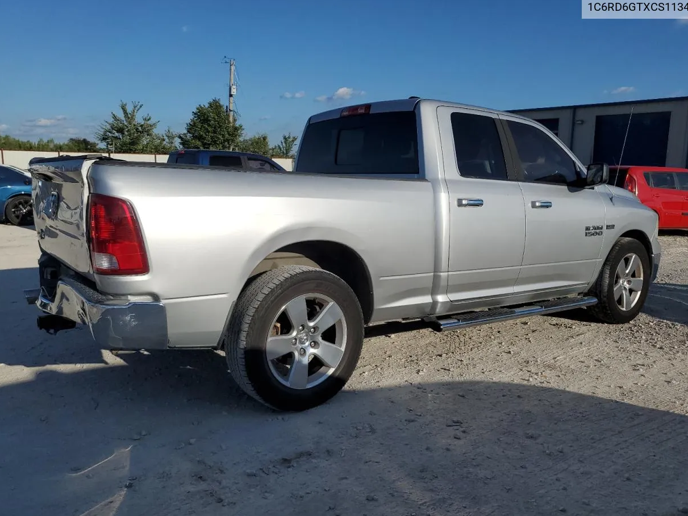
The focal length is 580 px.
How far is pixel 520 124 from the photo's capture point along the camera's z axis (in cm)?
482

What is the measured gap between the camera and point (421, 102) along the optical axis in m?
4.20

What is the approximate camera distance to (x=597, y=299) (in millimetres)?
5176

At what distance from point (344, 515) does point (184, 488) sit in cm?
75

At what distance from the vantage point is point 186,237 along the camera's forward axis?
294cm

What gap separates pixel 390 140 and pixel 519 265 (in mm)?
1373

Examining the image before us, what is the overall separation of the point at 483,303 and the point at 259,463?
218 centimetres

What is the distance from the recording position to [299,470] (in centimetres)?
279

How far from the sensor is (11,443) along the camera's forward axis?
9.93 ft

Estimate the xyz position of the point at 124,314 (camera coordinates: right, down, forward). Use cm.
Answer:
(-109, 28, 288)

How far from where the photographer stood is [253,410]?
11.5 ft

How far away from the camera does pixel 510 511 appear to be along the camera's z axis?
246cm

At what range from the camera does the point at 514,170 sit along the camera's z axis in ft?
15.0

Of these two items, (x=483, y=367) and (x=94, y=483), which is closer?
(x=94, y=483)

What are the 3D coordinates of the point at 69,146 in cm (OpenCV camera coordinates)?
(-2047, -833, 4357)

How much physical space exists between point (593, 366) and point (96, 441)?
134 inches

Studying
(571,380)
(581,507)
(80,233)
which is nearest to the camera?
(581,507)

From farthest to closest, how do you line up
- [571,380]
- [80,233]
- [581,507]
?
[571,380]
[80,233]
[581,507]

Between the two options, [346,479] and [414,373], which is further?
[414,373]

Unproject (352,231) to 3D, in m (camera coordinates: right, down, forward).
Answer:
(0.05, -0.16, 3.53)

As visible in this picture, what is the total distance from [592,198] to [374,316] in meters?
2.49

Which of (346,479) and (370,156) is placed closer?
(346,479)

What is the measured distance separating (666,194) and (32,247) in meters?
12.8
